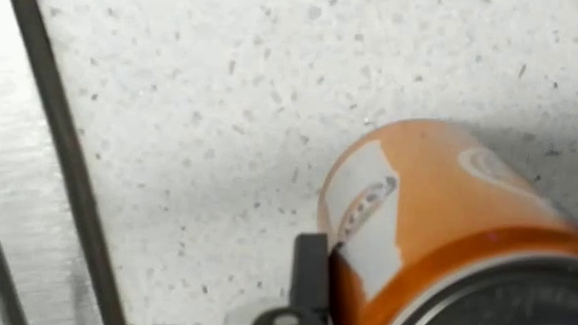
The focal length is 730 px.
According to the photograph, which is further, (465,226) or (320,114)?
(320,114)

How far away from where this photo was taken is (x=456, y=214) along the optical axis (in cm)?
13.6

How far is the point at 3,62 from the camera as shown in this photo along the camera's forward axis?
0.693 ft

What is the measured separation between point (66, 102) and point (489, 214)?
133 millimetres

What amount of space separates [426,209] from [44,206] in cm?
12.6

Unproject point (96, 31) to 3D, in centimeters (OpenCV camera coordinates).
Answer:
(-5.4, -3.7, 21.1)

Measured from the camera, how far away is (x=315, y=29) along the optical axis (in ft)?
0.689

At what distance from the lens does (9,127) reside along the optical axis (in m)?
0.215

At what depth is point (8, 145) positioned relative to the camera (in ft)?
0.710

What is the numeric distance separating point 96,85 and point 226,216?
53 mm

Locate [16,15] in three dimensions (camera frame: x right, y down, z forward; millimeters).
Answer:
(-75, -40, 209)

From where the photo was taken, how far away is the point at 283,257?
225 mm

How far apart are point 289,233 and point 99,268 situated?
59 mm

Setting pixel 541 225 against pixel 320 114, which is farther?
pixel 320 114

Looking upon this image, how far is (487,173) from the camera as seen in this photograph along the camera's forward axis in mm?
157

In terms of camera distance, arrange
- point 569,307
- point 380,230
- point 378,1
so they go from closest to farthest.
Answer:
1. point 569,307
2. point 380,230
3. point 378,1

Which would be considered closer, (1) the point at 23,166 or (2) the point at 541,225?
(2) the point at 541,225

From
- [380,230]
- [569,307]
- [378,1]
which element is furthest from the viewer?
[378,1]

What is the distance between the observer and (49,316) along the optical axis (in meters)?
0.228

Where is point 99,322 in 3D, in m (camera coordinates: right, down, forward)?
(-0.058, 0.050, 0.228)

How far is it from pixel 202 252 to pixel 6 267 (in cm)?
5.9

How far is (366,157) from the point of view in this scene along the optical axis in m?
0.187

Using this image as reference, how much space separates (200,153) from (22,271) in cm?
6.5
